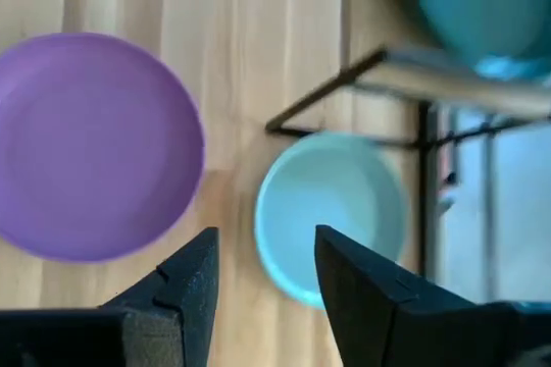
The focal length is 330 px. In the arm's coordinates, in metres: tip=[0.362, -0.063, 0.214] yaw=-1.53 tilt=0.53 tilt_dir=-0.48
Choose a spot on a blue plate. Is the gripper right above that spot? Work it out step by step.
Blue plate: pixel (330, 185)
Where the gripper would land: (184, 224)
Gap right in the image ≈ 0.162 m
Gap up in the image ≈ 0.044 m
Image right, in the arm's axes = (cos(yaw), sin(yaw)) = (cos(-1.53), sin(-1.53)) = (0.041, -0.999)
Image up, in the arm's axes = (-sin(yaw), cos(yaw)) = (0.999, 0.041)
Move = gap right * image right + gap up * image up = 0.162 * (0.041, -0.999) + 0.044 * (0.999, 0.041) = (0.051, -0.160) m
New position = tip + move = (0.362, -0.063) + (0.051, -0.160) = (0.413, -0.223) m
Distance to move = sqrt(0.051^2 + (-0.160)^2) = 0.168 m
Lined up (within 0.02 m)? 0.168 >= 0.02, so no
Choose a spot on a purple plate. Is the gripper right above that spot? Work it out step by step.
Purple plate: pixel (79, 139)
Where the gripper would land: (184, 224)
Gap right in the image ≈ -0.097 m
Gap up in the image ≈ 0.078 m
Image right, in the arm's axes = (cos(yaw), sin(yaw)) = (cos(-1.53), sin(-1.53)) = (0.041, -0.999)
Image up, in the arm's axes = (-sin(yaw), cos(yaw)) = (0.999, 0.041)
Move = gap right * image right + gap up * image up = -0.097 * (0.041, -0.999) + 0.078 * (0.999, 0.041) = (0.074, 0.100) m
New position = tip + move = (0.362, -0.063) + (0.074, 0.100) = (0.436, 0.037) m
Distance to move = sqrt(0.074^2 + 0.100^2) = 0.124 m
Lined up (within 0.02 m)? 0.124 >= 0.02, so no
